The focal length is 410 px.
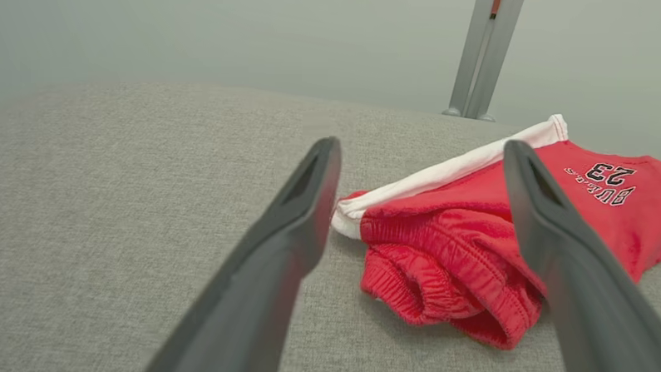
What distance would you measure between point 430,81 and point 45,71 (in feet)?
2.294

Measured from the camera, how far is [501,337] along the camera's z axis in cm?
21.3

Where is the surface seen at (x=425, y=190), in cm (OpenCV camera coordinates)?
(6.4, 0.4, 27.2)

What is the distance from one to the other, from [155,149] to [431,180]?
215mm

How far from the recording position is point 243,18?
0.702 metres

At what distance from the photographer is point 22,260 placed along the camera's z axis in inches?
10.09

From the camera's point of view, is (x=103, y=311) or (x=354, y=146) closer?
(x=103, y=311)

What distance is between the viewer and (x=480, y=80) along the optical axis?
2.347ft

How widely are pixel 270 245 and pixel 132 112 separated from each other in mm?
364

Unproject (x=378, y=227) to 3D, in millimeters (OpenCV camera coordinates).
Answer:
(29, 24, 244)

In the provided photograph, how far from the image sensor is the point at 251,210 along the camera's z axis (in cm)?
29.2

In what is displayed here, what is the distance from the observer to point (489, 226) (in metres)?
0.213

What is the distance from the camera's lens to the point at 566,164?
34.4cm

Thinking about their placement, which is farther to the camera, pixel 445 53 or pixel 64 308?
pixel 445 53

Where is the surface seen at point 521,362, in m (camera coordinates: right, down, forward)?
(0.102, 0.095, 0.214)

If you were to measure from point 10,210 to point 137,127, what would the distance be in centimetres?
11.1

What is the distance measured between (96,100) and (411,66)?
49.4cm

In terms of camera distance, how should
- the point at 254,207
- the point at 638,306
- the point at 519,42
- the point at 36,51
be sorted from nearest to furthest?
the point at 638,306 < the point at 254,207 < the point at 519,42 < the point at 36,51

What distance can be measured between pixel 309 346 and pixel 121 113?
282 mm

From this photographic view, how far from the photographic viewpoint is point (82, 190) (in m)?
0.301

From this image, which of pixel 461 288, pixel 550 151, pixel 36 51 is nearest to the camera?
pixel 461 288

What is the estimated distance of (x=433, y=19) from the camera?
2.176 feet

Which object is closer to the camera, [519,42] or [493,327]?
[493,327]
